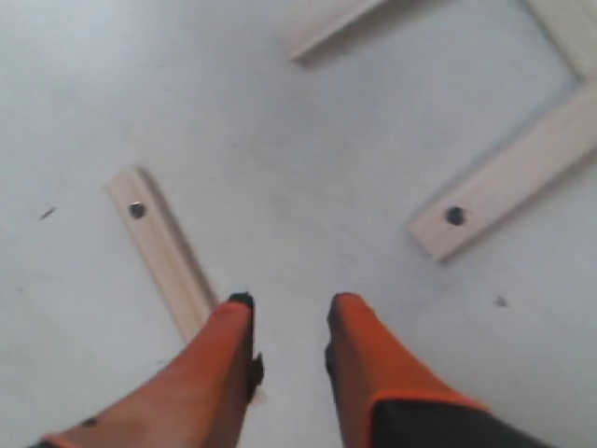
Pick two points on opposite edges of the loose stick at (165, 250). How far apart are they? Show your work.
True size ≈ 2.3 cm
Opposite edges: (145, 261), (187, 239)
Size in the image = √((187 - 145)² + (261 - 239)²) = 47 px
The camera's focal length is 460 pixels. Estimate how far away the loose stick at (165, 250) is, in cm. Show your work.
Depth = focal length × true size / size in the image = 460 × 2.3 / 47 = 22.5 cm
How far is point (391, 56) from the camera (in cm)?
18.6
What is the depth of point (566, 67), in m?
0.174
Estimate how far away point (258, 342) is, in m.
0.205
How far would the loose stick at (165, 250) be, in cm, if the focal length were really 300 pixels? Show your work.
Depth = focal length × true size / size in the image = 300 × 2.3 / 47 = 14.7 cm
